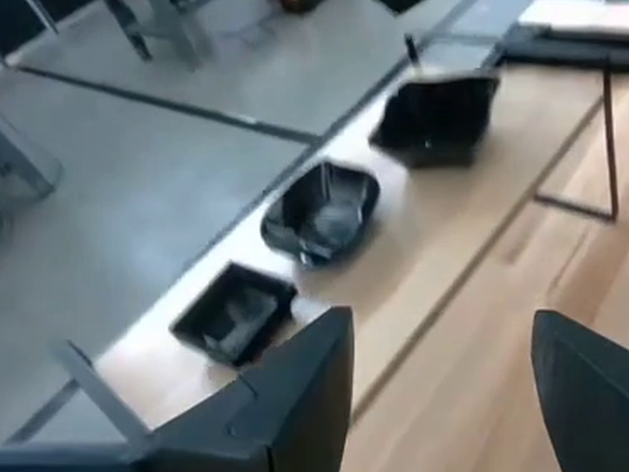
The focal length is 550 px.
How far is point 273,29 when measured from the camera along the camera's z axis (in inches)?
138.31

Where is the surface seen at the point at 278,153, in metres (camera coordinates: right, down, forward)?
(-0.146, -0.360, 2.470)

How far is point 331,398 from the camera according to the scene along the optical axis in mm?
84

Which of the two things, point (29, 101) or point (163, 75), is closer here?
point (163, 75)

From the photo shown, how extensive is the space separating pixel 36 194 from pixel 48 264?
66.3 cm

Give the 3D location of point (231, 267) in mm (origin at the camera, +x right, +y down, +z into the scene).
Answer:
(-55, 22, 391)

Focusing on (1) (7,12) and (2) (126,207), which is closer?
(2) (126,207)

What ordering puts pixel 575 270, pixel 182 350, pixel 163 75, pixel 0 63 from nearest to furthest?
pixel 182 350
pixel 575 270
pixel 163 75
pixel 0 63

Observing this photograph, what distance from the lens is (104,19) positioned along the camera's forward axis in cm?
483.4

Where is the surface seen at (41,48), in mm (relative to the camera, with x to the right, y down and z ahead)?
(-2179, -1519, 4844)

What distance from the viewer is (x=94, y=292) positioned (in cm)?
227.1

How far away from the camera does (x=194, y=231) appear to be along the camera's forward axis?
90.81 inches

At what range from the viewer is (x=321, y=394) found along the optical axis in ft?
0.255

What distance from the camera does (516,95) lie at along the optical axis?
1.475 feet

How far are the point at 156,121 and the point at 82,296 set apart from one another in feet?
3.980

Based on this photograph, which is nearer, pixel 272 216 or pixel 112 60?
pixel 272 216

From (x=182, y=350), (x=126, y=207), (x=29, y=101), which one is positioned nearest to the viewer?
(x=182, y=350)

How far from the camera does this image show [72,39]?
4.736 m

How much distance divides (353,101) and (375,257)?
89.78 inches

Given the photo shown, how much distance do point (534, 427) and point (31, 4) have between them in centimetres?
499.7

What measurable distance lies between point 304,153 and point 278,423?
2.367 meters

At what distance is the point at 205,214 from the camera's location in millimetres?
2362

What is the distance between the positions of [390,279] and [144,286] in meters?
1.942
